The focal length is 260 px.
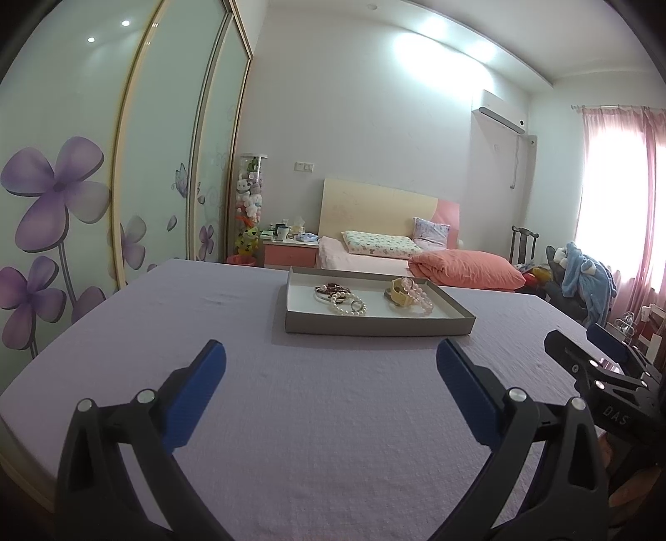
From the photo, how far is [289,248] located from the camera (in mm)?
2112

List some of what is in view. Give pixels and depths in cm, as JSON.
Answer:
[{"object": "lilac desk", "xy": [166, 333], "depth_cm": 29.7}, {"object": "grey tray", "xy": [374, 325], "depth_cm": 37.0}]

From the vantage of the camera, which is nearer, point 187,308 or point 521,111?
point 187,308

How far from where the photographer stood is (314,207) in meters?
2.38

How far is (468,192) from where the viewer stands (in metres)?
2.52

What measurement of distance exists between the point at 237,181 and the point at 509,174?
3186 mm

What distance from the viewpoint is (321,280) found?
0.55 metres

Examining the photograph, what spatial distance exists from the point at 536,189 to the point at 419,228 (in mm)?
1869

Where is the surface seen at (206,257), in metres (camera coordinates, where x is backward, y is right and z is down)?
(-1.829, -0.980, -0.112)

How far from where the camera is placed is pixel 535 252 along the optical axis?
7.835 feet

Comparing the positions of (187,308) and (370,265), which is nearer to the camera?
(187,308)

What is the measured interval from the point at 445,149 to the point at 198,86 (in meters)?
2.39

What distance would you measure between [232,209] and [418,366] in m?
2.26

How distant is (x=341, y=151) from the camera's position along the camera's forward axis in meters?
2.25

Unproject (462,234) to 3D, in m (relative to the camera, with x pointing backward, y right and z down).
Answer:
(-2.664, 1.498, -0.434)

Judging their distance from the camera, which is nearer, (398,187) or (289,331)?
(289,331)

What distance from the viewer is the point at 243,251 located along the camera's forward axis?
2211 millimetres

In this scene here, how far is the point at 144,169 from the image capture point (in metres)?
0.83
